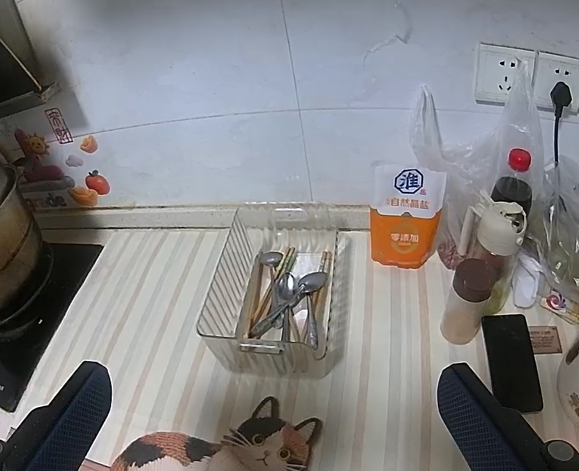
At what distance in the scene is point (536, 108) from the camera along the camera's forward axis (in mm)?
444

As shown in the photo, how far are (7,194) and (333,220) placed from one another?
57.1 cm

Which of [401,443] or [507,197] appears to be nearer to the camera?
[401,443]

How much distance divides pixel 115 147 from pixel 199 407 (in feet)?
1.58

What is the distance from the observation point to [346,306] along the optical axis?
58.9 centimetres

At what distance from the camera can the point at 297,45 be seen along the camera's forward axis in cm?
50.5

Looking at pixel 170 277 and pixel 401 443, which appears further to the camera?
pixel 170 277

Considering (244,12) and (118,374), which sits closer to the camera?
(244,12)

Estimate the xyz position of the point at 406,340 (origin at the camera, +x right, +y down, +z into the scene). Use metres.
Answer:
(0.167, 0.147, 0.532)

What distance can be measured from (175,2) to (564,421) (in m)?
0.78

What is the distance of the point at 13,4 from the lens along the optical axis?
0.47 m

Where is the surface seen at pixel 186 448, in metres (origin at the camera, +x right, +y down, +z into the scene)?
(-0.132, 0.276, 0.452)

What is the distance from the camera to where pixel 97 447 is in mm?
455

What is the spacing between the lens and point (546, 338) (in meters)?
0.49

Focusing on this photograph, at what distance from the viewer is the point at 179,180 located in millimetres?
715

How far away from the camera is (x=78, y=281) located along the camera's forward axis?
2.306ft

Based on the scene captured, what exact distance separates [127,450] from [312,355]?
290 millimetres
